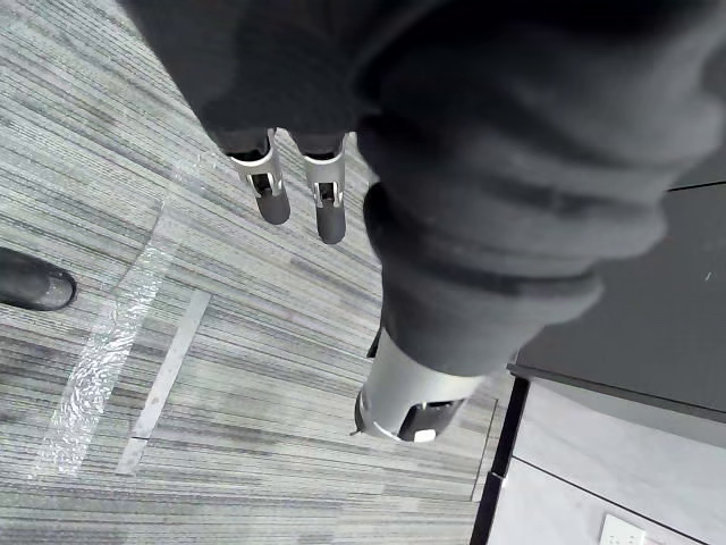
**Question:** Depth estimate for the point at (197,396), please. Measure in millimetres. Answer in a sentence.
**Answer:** The point at (197,396) is at a depth of 619 millimetres.

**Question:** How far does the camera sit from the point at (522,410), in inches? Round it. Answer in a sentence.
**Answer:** Measured from the camera, the point at (522,410) is 46 inches away.

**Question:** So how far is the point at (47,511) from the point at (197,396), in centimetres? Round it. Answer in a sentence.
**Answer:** Between the point at (47,511) and the point at (197,396), the distance is 25 centimetres.

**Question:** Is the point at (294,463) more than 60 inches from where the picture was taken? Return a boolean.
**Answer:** false

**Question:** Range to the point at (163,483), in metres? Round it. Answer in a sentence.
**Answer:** The distance between the lens and the point at (163,483) is 0.60 metres.

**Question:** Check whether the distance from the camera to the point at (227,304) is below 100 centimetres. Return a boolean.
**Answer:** true

